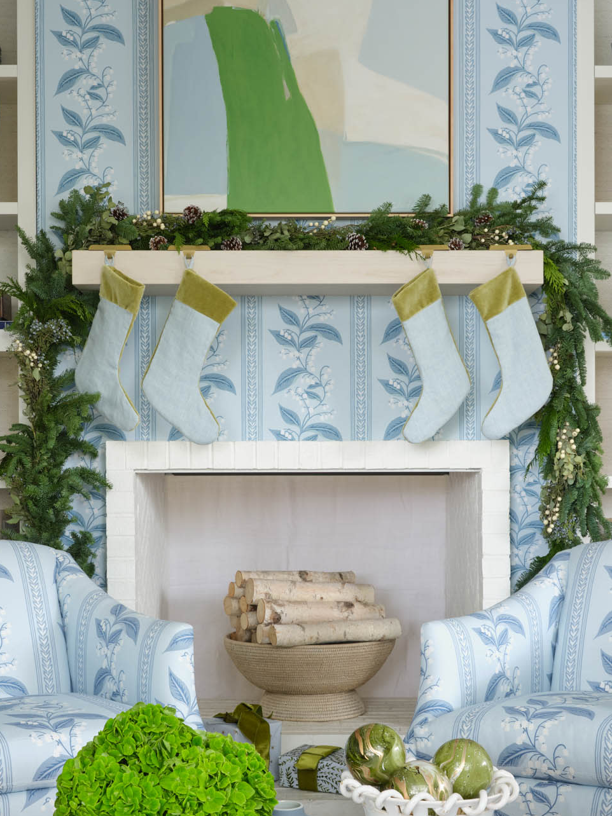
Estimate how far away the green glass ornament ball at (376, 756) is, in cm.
119.1
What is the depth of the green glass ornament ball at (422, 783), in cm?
115.1
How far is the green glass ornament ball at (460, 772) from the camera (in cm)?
116.7
